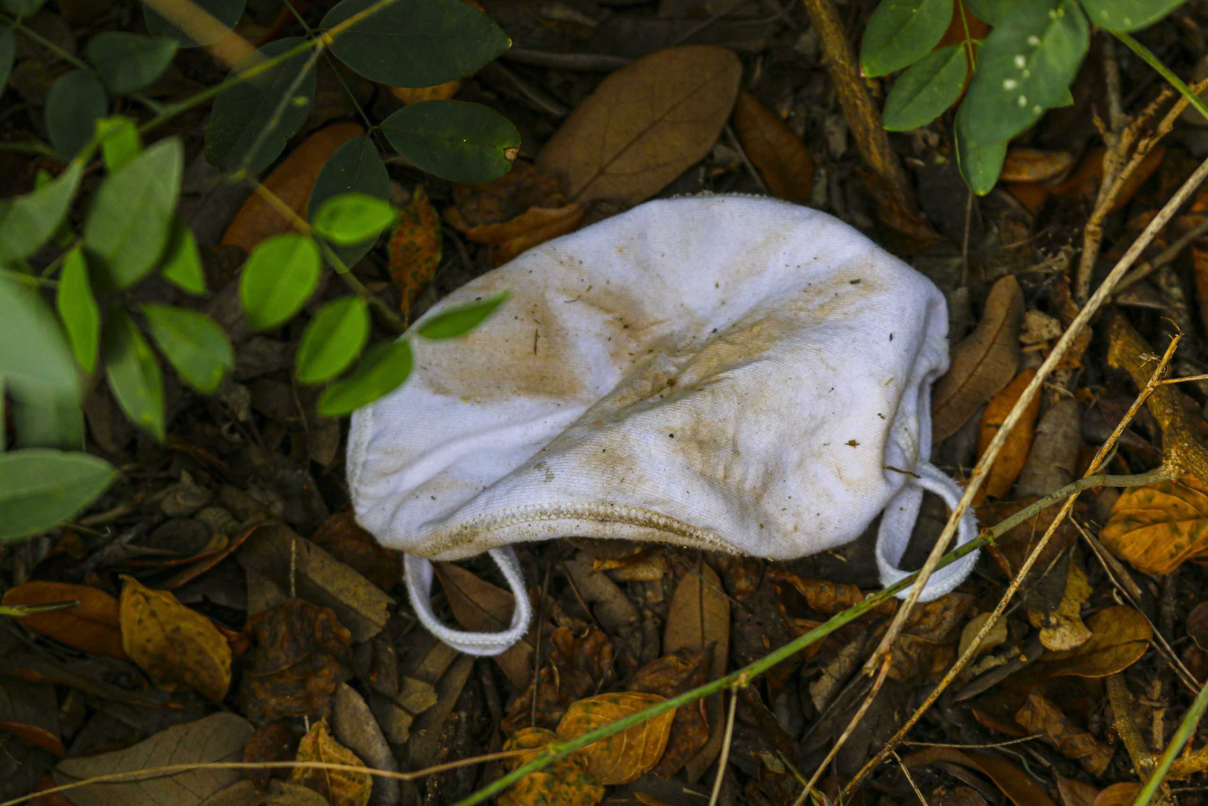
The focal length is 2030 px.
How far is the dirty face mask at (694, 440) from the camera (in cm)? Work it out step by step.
Edge pixels: (350, 491), (963, 491)
Actual span ≈ 18.1 cm
Span in the image = 963 - 350 = 613 px
Depth = focal length * actual span / span in the image = 2030 * 18.1 / 613 = 59.9 cm
